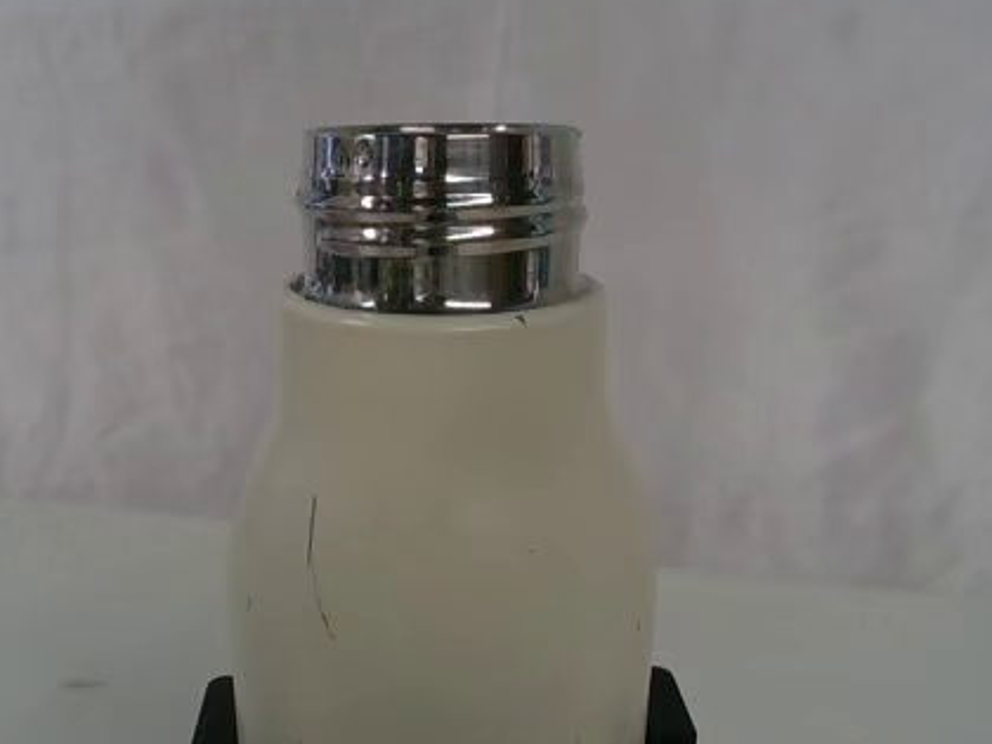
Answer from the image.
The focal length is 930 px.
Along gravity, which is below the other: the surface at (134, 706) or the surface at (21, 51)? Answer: surface at (134, 706)
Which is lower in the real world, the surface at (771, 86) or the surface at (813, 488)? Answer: surface at (813, 488)
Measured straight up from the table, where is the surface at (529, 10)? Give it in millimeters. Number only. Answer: 270
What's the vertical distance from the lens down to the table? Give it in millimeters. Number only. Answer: 228
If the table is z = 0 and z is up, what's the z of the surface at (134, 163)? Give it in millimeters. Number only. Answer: 197
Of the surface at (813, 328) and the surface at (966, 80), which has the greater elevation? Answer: surface at (966, 80)
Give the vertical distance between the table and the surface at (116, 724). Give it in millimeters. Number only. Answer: 0
